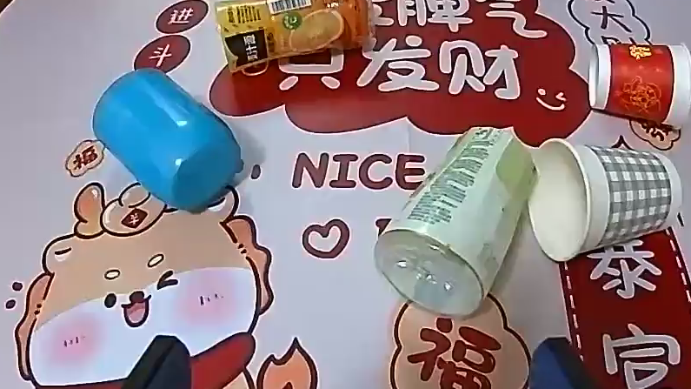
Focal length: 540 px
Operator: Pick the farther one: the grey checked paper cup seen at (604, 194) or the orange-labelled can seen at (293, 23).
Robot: the orange-labelled can
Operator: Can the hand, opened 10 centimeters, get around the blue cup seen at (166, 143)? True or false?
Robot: true
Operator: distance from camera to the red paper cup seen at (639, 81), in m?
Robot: 0.354 meters
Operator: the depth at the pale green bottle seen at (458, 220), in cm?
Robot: 26.5 centimeters
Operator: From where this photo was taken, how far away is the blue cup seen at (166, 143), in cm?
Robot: 32.3 centimeters
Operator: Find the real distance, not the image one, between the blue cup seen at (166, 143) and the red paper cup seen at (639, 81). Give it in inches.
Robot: 13.4 inches
